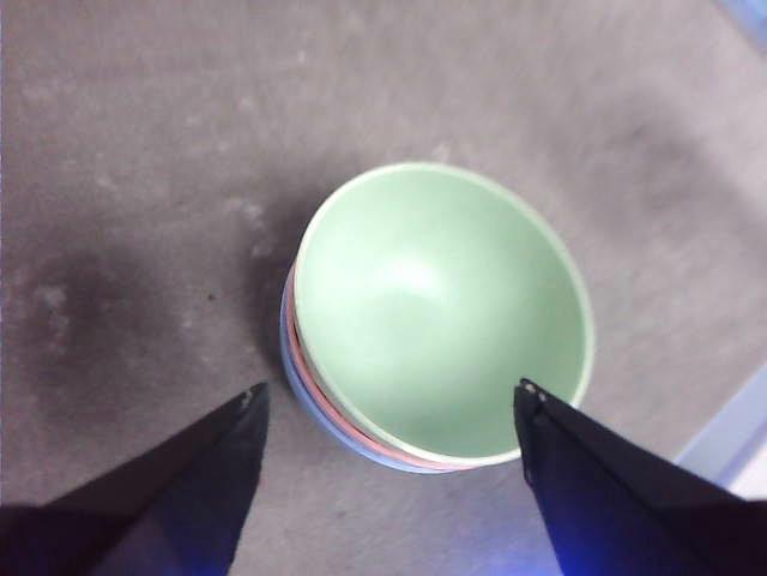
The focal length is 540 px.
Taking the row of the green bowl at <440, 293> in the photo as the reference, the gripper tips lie below it.
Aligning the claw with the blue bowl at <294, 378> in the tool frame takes 5cm to the left and 6cm down.
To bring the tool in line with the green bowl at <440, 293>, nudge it right.
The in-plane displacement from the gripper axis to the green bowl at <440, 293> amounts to 3cm to the right and 5cm down.
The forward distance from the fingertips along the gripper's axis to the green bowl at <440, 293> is 21cm.
